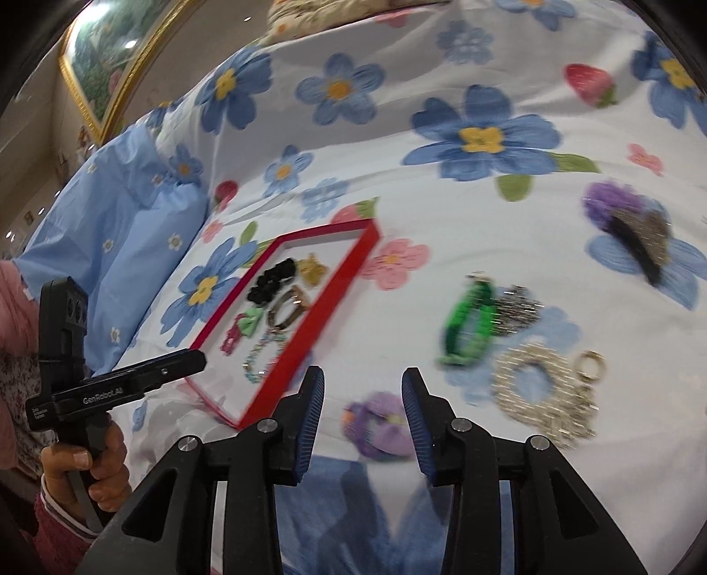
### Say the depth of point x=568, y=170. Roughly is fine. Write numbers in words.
Two hundred sixty-three millimetres.

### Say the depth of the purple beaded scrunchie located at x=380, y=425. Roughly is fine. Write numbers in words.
One hundred sixty-five millimetres.

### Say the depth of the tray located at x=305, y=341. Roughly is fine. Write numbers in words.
Two hundred fifty-eight millimetres.

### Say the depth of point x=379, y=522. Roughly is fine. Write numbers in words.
One hundred twenty-one millimetres.

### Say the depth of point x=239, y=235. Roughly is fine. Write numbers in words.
Five hundred sixty-four millimetres.

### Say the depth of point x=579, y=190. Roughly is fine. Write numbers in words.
Two hundred thirty-six millimetres.

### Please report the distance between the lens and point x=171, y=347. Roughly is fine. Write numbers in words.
Four hundred eight millimetres.

